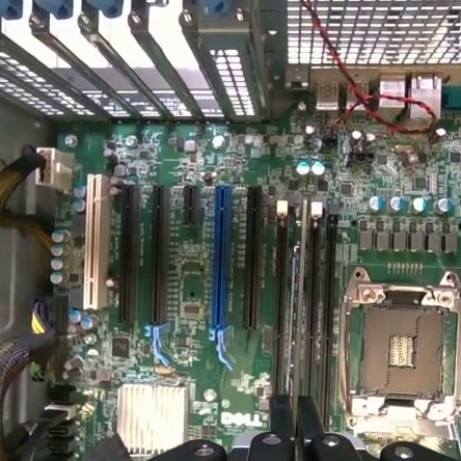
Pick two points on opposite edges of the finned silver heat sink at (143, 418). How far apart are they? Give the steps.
Actual span ≈ 4.5 cm
Edge pixels: (117, 418), (187, 418)
Span in pixels = 187 - 117 = 70 px
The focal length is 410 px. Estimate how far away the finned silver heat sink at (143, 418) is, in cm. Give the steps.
Distance = focal length * actual span / span in pixels = 410 * 4.5 / 70 = 26.4 cm
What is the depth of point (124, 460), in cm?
22.9
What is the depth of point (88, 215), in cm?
25.8
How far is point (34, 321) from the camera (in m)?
0.24
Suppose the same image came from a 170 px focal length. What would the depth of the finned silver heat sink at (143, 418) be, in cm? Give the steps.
Distance = focal length * actual span / span in pixels = 170 * 4.5 / 70 = 10.9 cm
